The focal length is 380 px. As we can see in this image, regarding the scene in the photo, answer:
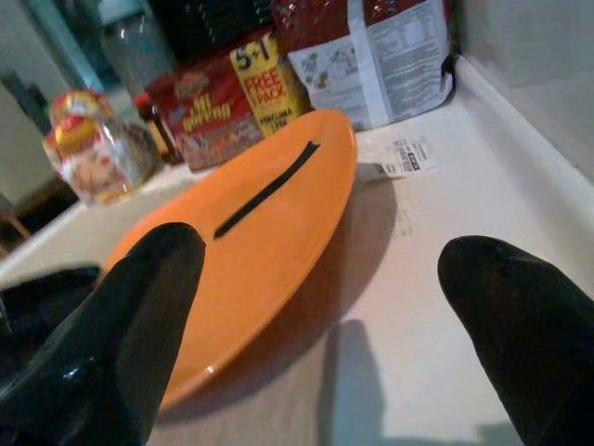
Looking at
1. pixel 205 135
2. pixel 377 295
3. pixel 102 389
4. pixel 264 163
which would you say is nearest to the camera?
pixel 102 389

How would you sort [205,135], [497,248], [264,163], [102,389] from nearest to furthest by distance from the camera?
[102,389] < [497,248] < [264,163] < [205,135]

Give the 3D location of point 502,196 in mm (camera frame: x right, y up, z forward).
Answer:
(122, 15, 223)

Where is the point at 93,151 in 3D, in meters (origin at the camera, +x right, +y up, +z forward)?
(-0.276, 0.094, 0.510)

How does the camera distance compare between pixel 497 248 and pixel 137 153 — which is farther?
pixel 137 153

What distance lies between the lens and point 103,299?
2.61 inches

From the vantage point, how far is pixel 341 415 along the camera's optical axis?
15.1 cm

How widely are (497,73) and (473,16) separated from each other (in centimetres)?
6.8

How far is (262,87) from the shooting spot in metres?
0.422

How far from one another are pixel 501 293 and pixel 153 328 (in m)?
0.068

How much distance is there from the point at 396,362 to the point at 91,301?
5.24 inches

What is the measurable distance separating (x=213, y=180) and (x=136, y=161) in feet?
0.898

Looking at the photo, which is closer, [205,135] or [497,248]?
[497,248]

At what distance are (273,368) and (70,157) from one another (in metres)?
0.467

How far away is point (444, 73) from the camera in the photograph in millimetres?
363

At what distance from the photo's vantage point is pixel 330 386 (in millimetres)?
165

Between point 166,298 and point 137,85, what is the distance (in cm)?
59.3

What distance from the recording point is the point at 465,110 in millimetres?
340

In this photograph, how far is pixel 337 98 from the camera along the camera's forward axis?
389 mm

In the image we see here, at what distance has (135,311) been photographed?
65 mm

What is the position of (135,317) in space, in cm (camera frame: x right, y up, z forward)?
(-2.8, -1.6, 6.4)

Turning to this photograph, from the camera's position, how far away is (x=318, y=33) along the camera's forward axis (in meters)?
0.363

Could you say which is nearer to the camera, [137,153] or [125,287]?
[125,287]
